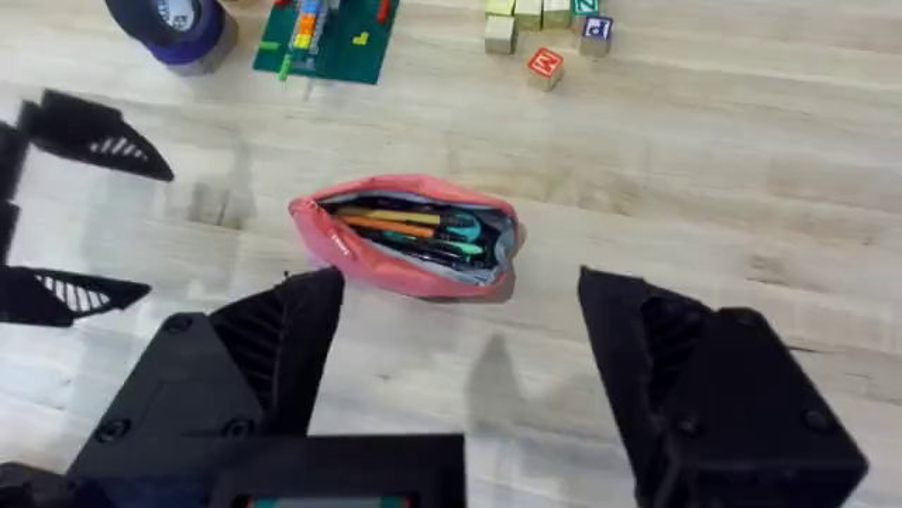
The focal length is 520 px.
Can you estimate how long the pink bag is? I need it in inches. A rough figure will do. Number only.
8

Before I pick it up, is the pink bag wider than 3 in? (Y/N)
Y.

